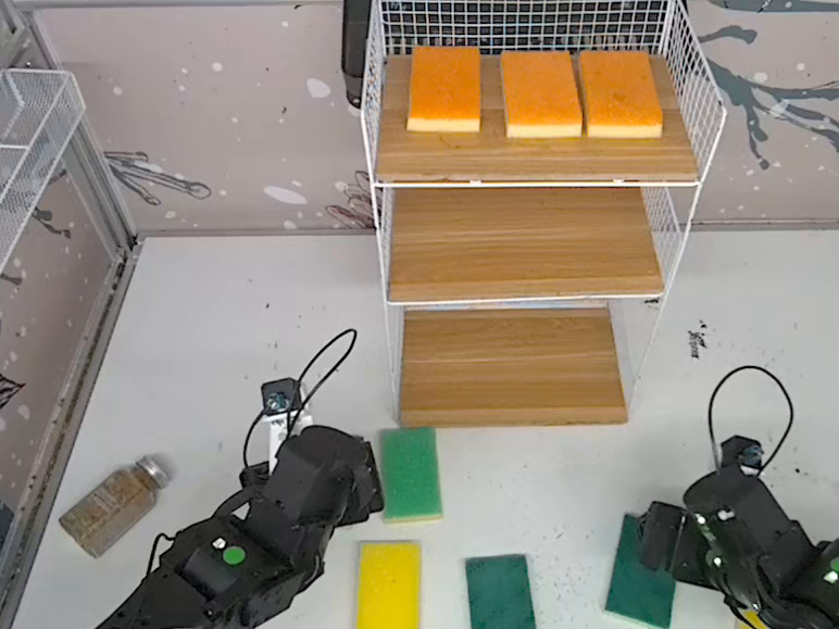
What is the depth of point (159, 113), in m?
1.109
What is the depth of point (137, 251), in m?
1.242
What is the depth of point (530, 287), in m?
0.841
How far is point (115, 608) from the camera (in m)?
0.521
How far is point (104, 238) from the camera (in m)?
1.240
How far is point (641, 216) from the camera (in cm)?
90.5
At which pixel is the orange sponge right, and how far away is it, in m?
(621, 98), 0.747 m
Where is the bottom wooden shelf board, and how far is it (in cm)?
(460, 368), 106.0 cm
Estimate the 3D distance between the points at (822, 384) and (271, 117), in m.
0.843
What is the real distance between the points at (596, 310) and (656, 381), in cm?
13.2
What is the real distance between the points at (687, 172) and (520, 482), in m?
0.441
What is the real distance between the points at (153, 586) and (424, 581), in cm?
40.3
